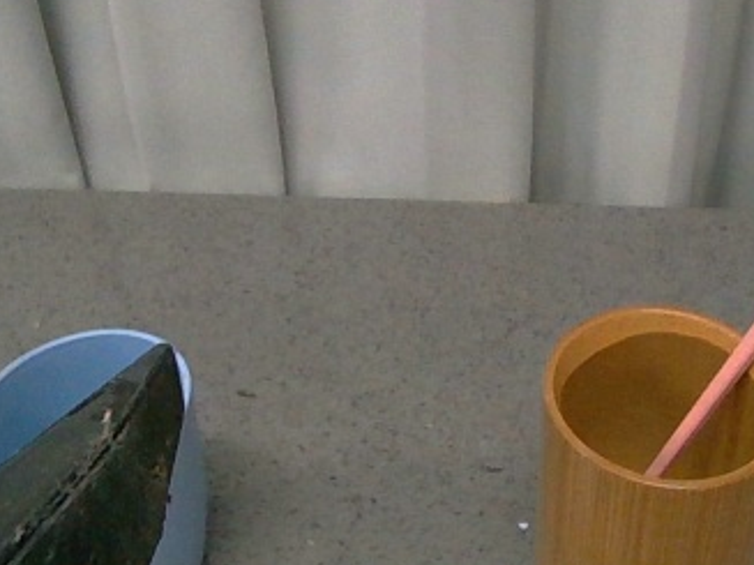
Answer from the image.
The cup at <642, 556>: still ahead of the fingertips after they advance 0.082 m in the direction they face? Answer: yes
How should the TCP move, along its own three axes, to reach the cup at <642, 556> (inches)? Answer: 2.0 in right; 7.5 in down; 4.6 in forward
